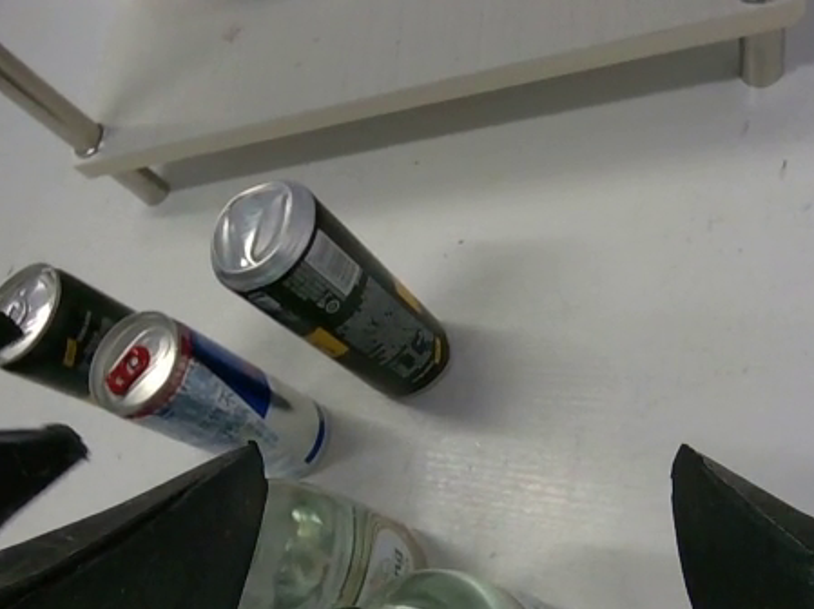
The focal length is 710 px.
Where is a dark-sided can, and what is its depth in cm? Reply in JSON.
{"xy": [62, 312], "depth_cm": 34.2}
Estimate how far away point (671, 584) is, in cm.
34.0
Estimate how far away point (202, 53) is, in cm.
50.6
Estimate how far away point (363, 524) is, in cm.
31.4
